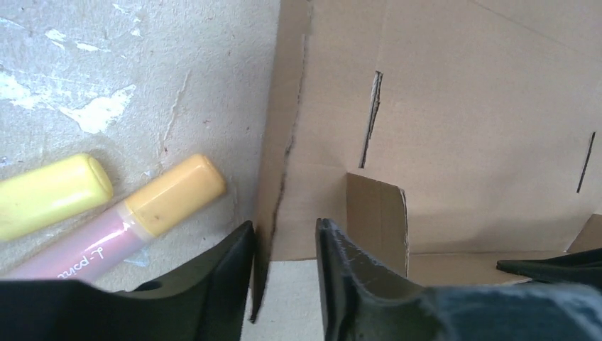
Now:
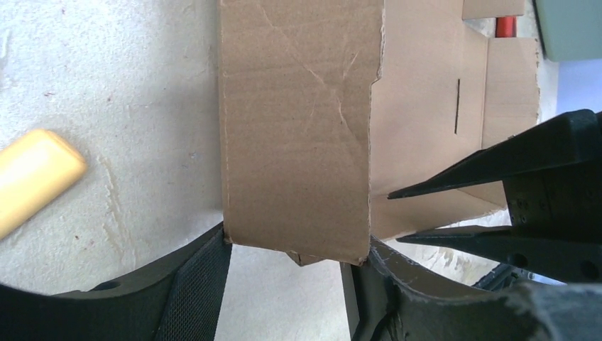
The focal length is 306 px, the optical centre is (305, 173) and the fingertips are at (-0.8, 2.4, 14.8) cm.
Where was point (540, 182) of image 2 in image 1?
out of view
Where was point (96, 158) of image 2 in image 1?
[229, 176]
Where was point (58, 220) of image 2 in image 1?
[194, 223]
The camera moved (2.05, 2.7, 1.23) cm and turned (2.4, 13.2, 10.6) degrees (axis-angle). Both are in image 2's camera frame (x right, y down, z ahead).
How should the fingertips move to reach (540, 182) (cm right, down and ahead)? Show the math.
Match in image 1: out of view, so can't triangulate
Depth ≈ 16.2 cm
Right of the camera ≈ 12.6 cm
Down from the camera ≈ 0.5 cm
From the fingertips = (right, down, depth) - fingertips = (12.6, 0.5, 16.2) - (-0.8, 2.4, 14.8) = (13.4, -1.9, 1.4) cm
Would closing now pinch that exact spot? no
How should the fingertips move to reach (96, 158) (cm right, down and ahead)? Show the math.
Match in image 1: (229, 176)
Lens distortion: small
Corrected for the turn = (229, 176) rotated by (-2.4, -13.2, -10.6) degrees = (152, 212)
Disparity in x = 152 - 96 = 56 px
Pixels from centre = 152 - 305 = -153 px
Depth = (focal length × move right - pixels from centre × move ahead) / disparity = (306 × 2.05 - (-153) × 1.23) / 56 = (627.3 - (-188.19)) / 56 = 815.49 / 56 = 14.6 cm
Right of the camera = (x - centre x) × depth / focal length = (96 - 305) × 14.6 / 306 = -10.0 cm
Down from the camera = (y - centre y) × depth / focal length = (158 - 173) × 14.6 / 306 = -0.7 cm
From the fingertips = (right, down, depth) - fingertips = (-10.0, -0.7, 14.6) - (-0.8, 2.4, 14.8) = (-9.2, -3.1, -0.2) cm
Would closing now pinch that exact spot? no
